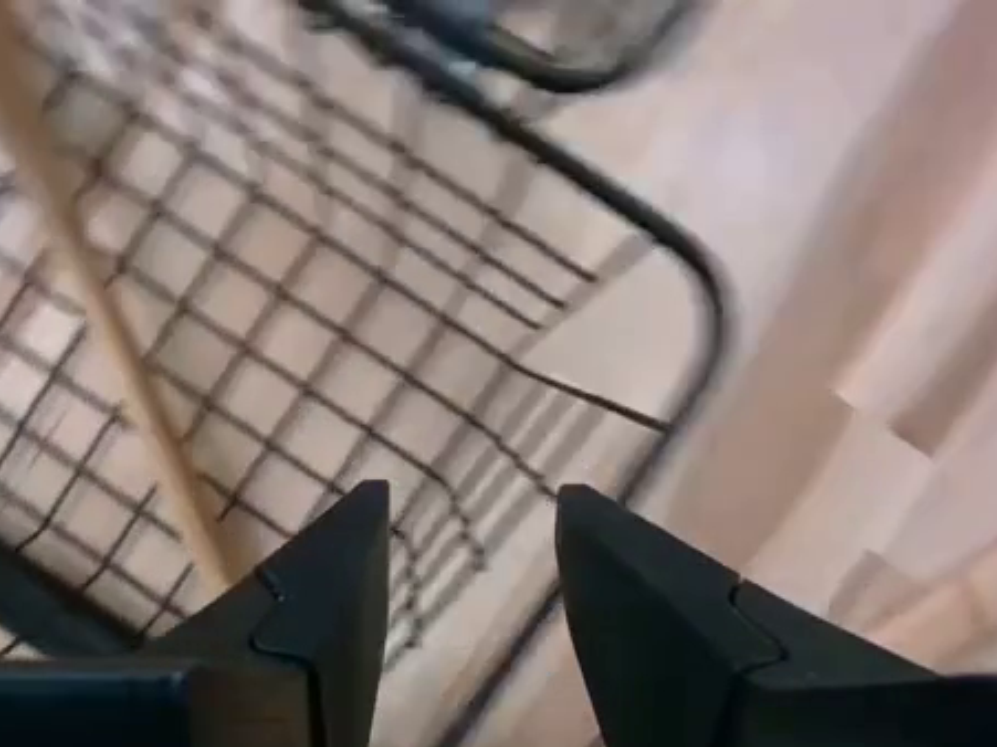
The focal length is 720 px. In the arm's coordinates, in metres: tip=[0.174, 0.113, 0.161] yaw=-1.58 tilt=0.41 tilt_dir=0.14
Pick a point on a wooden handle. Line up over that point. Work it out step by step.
Wooden handle: at (76, 264)
Spot straight below the gripper: (467, 480)
Offset right in the picture ~ -0.145 m
Offset up in the picture ~ 0.082 m
Picture right, in the arm's axes = (cos(yaw), sin(yaw)) = (cos(-1.58), sin(-1.58)) = (-0.009, -1.000)
Picture up, in the arm's axes = (-sin(yaw), cos(yaw)) = (1.000, -0.009)
Move = offset right * picture right + offset up * picture up = -0.145 * (-0.009, -1.000) + 0.082 * (1.000, -0.009) = (0.083, 0.144) m
Target = tip + move = (0.174, 0.113) + (0.083, 0.144) = (0.257, 0.257) m
Distance to move = sqrt(0.083**2 + 0.144**2) = 0.166 m
Lined up before moving (within 0.02 m)? 0.166 >= 0.02, so no
